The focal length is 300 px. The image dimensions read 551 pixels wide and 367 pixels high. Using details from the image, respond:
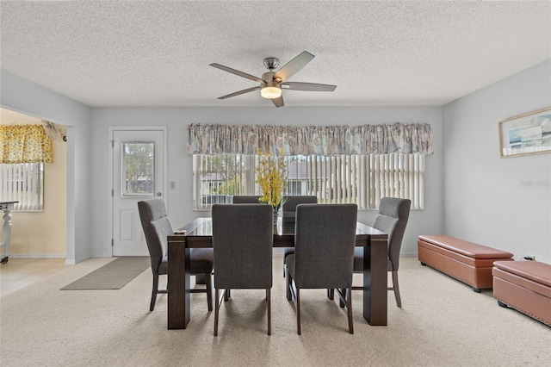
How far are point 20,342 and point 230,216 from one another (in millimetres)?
1824

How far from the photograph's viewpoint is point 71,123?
4508mm

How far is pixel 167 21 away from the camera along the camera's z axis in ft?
7.88

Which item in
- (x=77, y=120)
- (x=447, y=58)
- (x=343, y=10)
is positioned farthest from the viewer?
(x=77, y=120)

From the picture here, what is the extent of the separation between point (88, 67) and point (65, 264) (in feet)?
9.66

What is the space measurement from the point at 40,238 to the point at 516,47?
6837mm

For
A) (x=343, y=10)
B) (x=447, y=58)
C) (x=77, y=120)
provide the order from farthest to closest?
(x=77, y=120)
(x=447, y=58)
(x=343, y=10)

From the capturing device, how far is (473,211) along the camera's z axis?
14.1 feet

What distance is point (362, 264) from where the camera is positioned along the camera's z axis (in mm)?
2701

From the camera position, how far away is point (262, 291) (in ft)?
10.8

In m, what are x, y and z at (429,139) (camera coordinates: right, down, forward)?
(2.48, -0.70, 4.91)

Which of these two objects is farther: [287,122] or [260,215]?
[287,122]

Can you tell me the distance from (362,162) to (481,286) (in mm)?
2395

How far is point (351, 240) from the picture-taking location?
7.68 ft

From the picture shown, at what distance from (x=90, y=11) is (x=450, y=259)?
4341mm

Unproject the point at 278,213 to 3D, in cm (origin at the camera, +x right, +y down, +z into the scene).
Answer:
(3, 32, 325)

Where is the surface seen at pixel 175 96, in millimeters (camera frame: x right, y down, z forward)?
(-1458, -1258, 4422)

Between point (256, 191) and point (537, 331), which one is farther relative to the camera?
point (256, 191)

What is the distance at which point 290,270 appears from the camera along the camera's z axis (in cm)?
268

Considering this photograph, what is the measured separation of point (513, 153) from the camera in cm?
360

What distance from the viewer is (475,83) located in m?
3.92

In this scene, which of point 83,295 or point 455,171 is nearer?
point 83,295

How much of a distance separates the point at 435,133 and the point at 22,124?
6723mm
